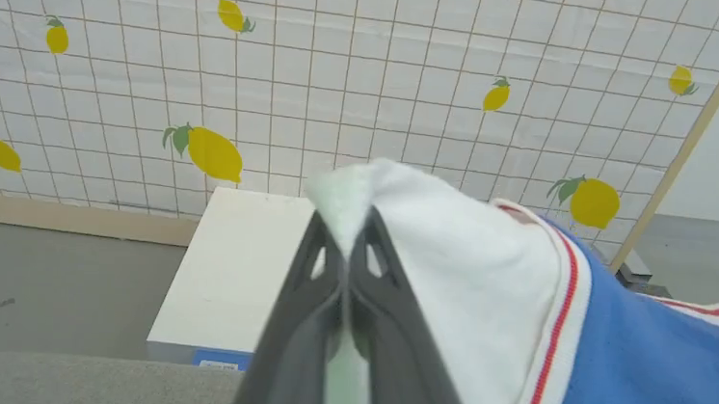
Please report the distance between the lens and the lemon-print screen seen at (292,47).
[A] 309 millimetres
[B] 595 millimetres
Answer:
B
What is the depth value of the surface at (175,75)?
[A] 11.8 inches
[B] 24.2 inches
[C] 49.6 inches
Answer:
B
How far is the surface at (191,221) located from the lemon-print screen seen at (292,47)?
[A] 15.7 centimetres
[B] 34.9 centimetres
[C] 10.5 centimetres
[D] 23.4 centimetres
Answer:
B
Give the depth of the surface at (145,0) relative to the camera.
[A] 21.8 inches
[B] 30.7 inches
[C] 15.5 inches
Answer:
A
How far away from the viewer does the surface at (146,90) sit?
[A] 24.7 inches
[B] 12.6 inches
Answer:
A
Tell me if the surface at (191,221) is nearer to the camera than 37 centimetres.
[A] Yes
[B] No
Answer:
B
